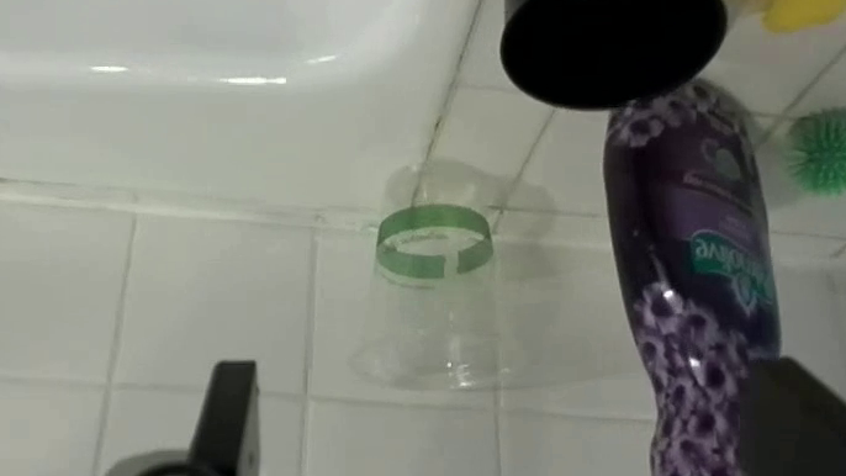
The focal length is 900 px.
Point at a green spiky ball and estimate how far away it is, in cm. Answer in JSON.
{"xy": [833, 155], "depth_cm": 42.8}
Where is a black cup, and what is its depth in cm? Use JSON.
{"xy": [613, 35], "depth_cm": 34.6}
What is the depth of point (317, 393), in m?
0.509
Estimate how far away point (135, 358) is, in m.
0.504
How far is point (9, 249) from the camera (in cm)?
51.9
